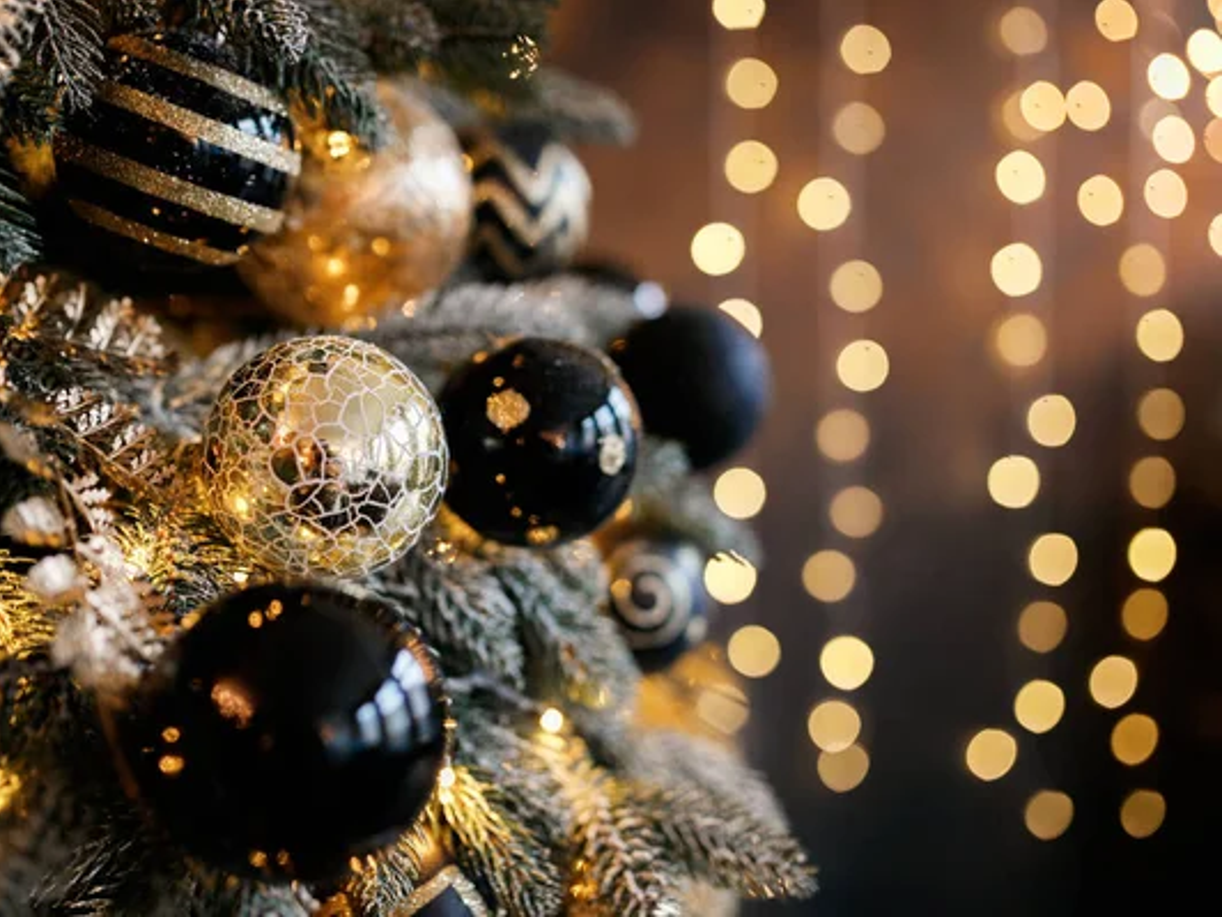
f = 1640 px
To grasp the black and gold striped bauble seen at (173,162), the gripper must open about 7.2 centimetres.
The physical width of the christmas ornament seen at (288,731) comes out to 7.9 centimetres.
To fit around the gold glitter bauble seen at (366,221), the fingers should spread 7.4 centimetres.
